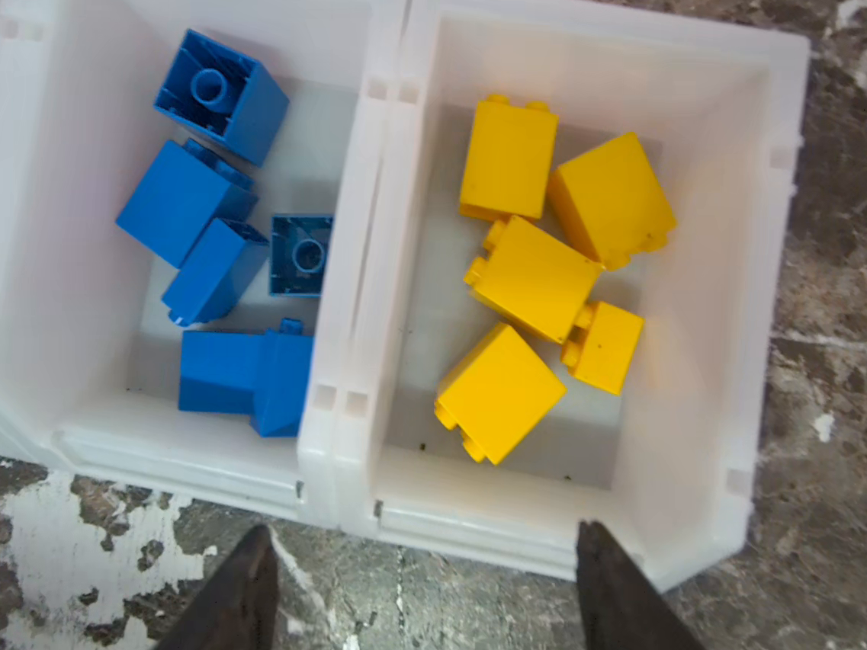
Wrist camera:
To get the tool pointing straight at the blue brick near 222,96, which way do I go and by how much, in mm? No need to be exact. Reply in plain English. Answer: The offset is 74 mm left and 51 mm up.
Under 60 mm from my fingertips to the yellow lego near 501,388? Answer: Nope
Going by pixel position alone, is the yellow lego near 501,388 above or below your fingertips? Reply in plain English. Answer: In the photo, the yellow lego near 501,388 is above the fingertips.
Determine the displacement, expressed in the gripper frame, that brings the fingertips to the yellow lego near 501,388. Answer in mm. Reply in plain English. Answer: The fingertips will meet the yellow lego near 501,388 after a gripper-frame move of 31 mm right, 40 mm down and 91 mm forward.
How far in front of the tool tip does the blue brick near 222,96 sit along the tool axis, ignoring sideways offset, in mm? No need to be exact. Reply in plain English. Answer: About 141 mm, forward only.
